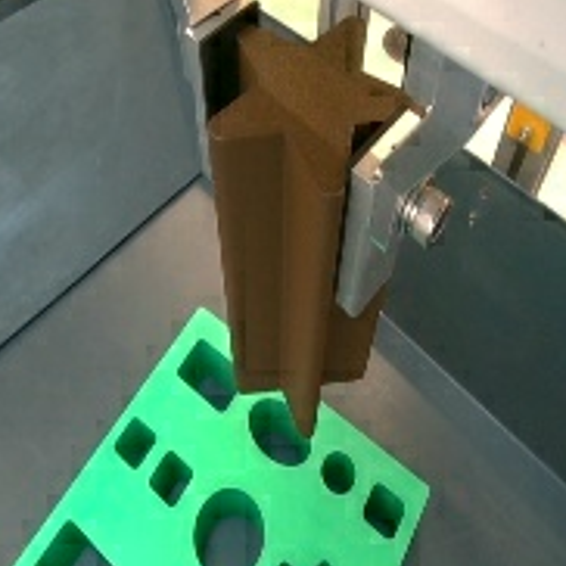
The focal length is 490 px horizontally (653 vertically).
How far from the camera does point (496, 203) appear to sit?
0.380 meters

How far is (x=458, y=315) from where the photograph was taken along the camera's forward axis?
444mm

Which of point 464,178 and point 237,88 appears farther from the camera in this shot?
point 464,178

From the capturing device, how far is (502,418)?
1.483ft

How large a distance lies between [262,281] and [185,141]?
1.568ft

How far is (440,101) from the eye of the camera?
0.097 metres

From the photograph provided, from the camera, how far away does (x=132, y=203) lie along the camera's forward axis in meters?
0.560

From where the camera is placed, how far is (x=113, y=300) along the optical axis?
516 millimetres

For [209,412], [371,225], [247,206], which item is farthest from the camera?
[209,412]

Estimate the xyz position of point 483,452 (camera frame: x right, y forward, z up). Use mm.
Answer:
(183, 443, -116)

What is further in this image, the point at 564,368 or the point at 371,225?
the point at 564,368

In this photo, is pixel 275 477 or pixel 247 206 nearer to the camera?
pixel 247 206

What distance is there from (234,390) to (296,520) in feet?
0.399

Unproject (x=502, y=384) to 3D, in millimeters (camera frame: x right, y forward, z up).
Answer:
(196, 439, -68)

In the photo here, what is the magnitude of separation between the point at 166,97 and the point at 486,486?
18.34 inches

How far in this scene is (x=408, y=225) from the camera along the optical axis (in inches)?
4.31

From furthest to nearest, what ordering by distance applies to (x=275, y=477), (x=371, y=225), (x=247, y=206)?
(x=275, y=477) > (x=247, y=206) > (x=371, y=225)

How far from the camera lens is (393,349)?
49.2 cm

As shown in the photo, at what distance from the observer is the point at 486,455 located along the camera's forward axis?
1.447 ft

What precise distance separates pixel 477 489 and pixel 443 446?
0.039m

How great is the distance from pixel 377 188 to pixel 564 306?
0.332 meters

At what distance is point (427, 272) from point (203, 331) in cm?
20.9

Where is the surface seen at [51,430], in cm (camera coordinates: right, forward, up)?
(-21.9, 44.2, -10.5)
